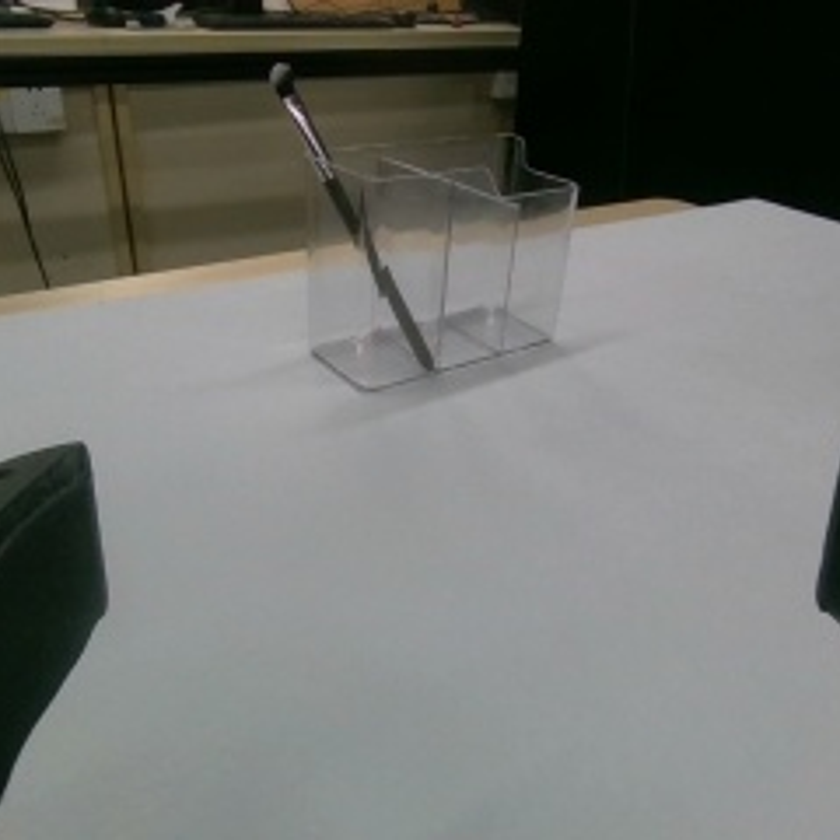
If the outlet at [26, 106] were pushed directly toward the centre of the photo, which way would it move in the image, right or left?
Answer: right
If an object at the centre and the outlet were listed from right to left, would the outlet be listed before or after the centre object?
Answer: after
